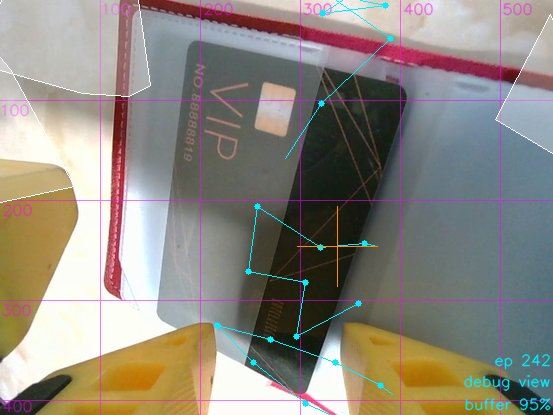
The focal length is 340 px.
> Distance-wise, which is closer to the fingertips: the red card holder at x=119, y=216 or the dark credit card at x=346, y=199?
the dark credit card
